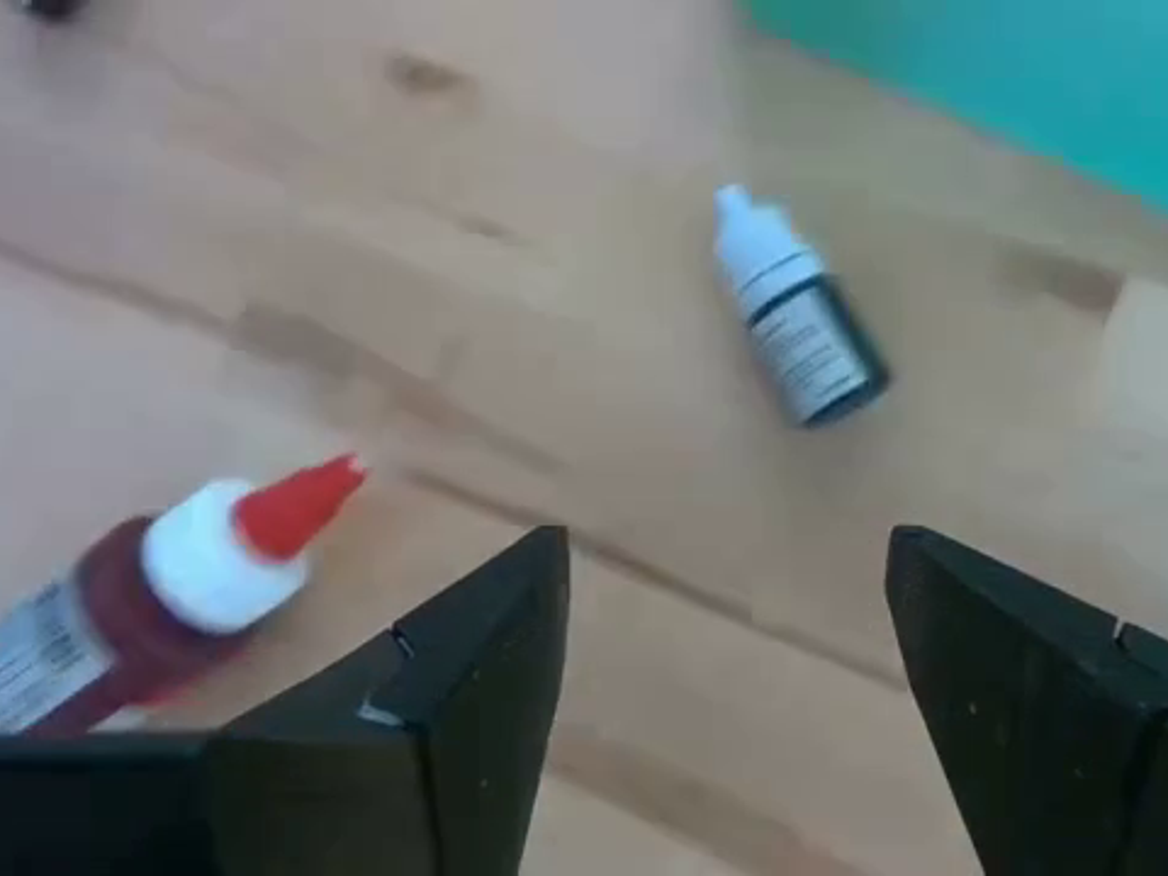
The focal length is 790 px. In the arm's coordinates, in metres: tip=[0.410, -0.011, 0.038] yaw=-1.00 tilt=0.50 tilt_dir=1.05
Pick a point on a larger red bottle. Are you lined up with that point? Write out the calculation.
Larger red bottle: at (183, 575)
Going straight down, the gripper lands at: (787, 551)
Error right in the picture ~ -0.110 m
Error up in the picture ~ -0.004 m
Picture right, in the arm's axes = (cos(yaw), sin(yaw)) = (cos(-1.00), sin(-1.00)) = (0.540, -0.841)
Picture up, in the arm's axes = (-sin(yaw), cos(yaw)) = (0.841, 0.540)
Move = error right * picture right + error up * picture up = -0.110 * (0.540, -0.841) + (-0.004) * (0.841, 0.540) = (-0.063, 0.090) m
Goal = tip + move = (0.410, -0.011) + (-0.063, 0.090) = (0.347, 0.079) m
Distance to move = sqrt((-0.063)**2 + 0.090**2) = 0.110 m
Lined up (within 0.02 m)? 0.110 >= 0.02, so no
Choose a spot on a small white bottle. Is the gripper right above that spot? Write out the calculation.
Small white bottle: at (816, 351)
Going straight down, the gripper lands at: (787, 551)
Error right in the picture ~ 0.008 m
Error up in the picture ~ 0.036 m
Picture right, in the arm's axes = (cos(yaw), sin(yaw)) = (cos(-1.00), sin(-1.00)) = (0.540, -0.841)
Picture up, in the arm's axes = (-sin(yaw), cos(yaw)) = (0.841, 0.540)
Move = error right * picture right + error up * picture up = 0.008 * (0.540, -0.841) + 0.036 * (0.841, 0.540) = (0.035, 0.013) m
Goal = tip + move = (0.410, -0.011) + (0.035, 0.013) = (0.445, 0.002) m
Distance to move = sqrt(0.035**2 + 0.013**2) = 0.037 m
Lined up (within 0.02 m)? 0.037 >= 0.02, so no
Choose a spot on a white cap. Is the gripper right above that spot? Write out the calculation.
White cap: at (767, 259)
Going straight down, the gripper lands at: (787, 551)
Error right in the picture ~ -0.001 m
Error up in the picture ~ 0.054 m
Picture right, in the arm's axes = (cos(yaw), sin(yaw)) = (cos(-1.00), sin(-1.00)) = (0.540, -0.841)
Picture up, in the arm's axes = (-sin(yaw), cos(yaw)) = (0.841, 0.540)
Move = error right * picture right + error up * picture up = -0.001 * (0.540, -0.841) + 0.054 * (0.841, 0.540) = (0.045, 0.030) m
Goal = tip + move = (0.410, -0.011) + (0.045, 0.030) = (0.455, 0.019) m
Distance to move = sqrt(0.045**2 + 0.030**2) = 0.054 m
Lined up (within 0.02 m)? 0.054 >= 0.02, so no
